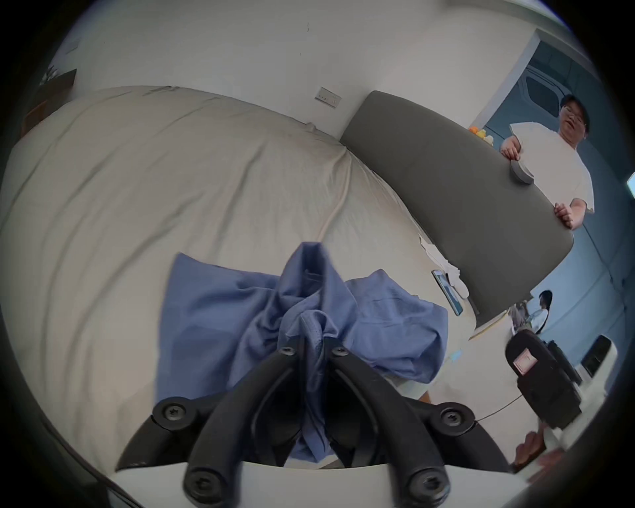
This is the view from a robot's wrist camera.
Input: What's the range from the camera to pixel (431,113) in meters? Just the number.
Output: 0.652
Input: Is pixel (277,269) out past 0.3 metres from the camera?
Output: No.
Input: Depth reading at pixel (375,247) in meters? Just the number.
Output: 0.416
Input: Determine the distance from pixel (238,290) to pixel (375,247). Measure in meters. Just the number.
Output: 0.324
